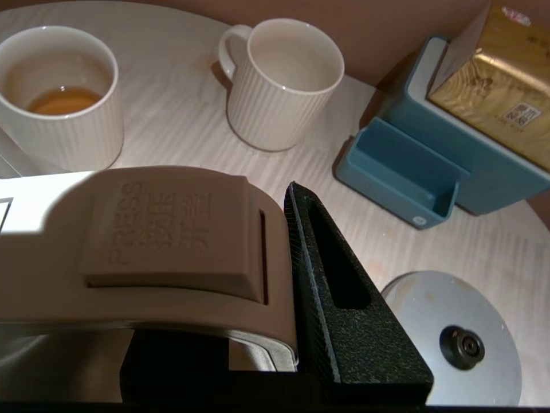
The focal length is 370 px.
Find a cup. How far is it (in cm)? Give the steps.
Position in the image: (277, 110)
Endpoints: (231, 91), (343, 74)
Apparent size = √((343 − 231)² + (91 − 74)²) = 113 px
Physical size ≈ 10.6 cm
Depth = focal length × physical size ÷ apparent size = 370 × 10.6 ÷ 113 = 34.7 cm
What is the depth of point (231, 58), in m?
0.40
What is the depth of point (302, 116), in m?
0.35
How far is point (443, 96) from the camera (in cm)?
33.9
